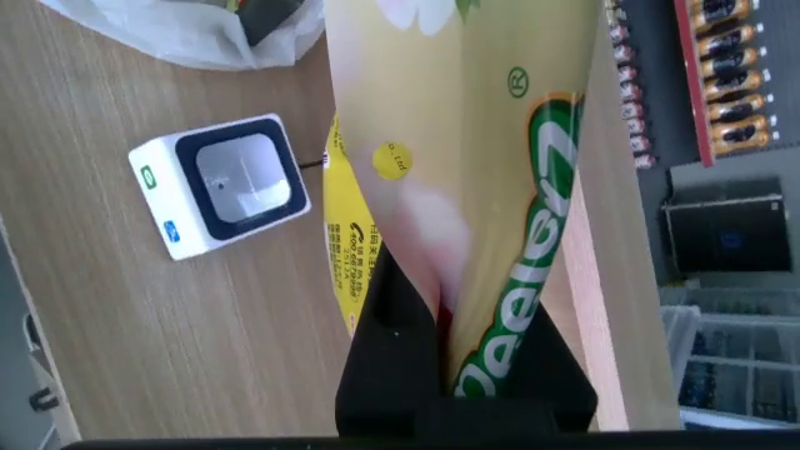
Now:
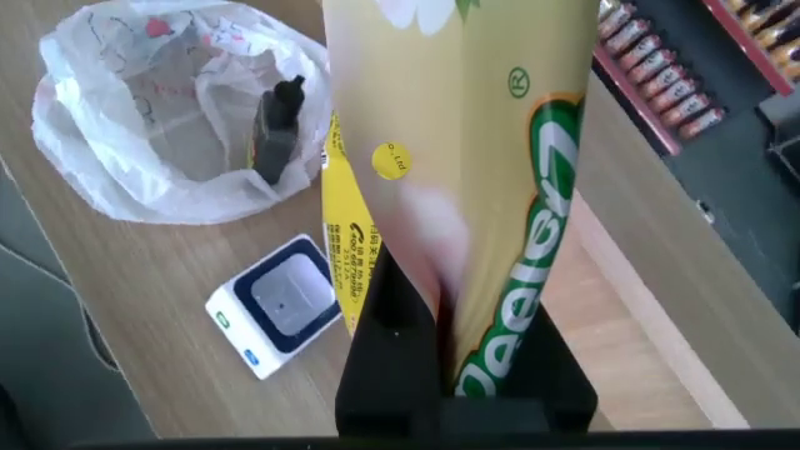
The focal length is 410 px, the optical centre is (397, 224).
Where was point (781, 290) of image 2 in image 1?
hidden
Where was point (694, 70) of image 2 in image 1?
[649, 113]
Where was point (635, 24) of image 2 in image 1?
[622, 50]
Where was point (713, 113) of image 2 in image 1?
[646, 158]
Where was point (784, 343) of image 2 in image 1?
[660, 367]
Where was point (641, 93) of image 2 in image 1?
hidden
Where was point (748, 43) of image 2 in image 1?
[699, 107]
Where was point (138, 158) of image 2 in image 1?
out of view
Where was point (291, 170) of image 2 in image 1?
[278, 40]
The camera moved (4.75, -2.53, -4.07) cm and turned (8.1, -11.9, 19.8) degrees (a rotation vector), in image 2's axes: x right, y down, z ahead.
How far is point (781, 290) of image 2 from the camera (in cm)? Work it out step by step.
Match in image 1: hidden, so can't triangulate
Depth by eye ~ 279.4 cm
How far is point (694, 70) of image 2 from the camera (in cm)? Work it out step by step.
Match in image 1: (649, 113)
Lens distortion: small
With the camera's turn undone = (649, 113) rotated by (-8.1, 11.9, -19.8) degrees = (715, 59)
Parallax in x = 715 - 694 = 21 px
Pixels from centre = 715 - 397 = 318 px
Depth = (focal length * move right - pixels from centre * move ahead) / parallax = (410 * 4.75 - 318 * (-4.07)) / 21 = (1947.5 - (-1294.26)) / 21 = 3241.76 / 21 = 154.4 cm
